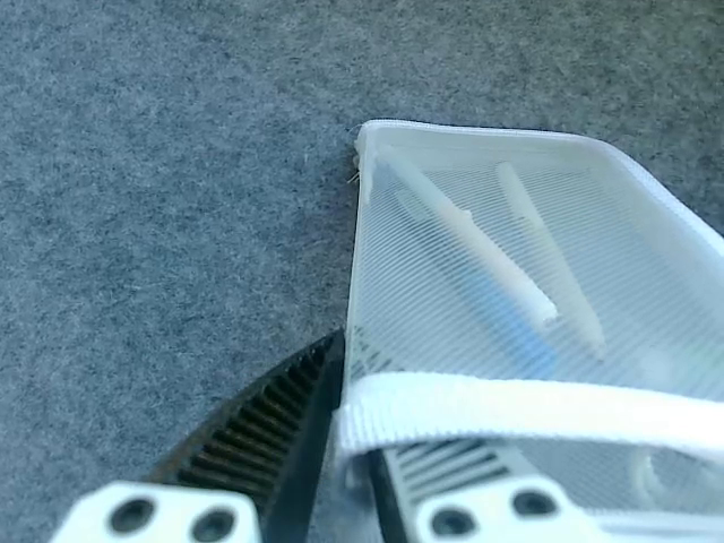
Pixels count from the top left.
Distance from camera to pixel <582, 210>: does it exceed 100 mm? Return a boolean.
True
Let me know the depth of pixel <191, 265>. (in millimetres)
259 mm
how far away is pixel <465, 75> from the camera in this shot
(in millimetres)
282 mm
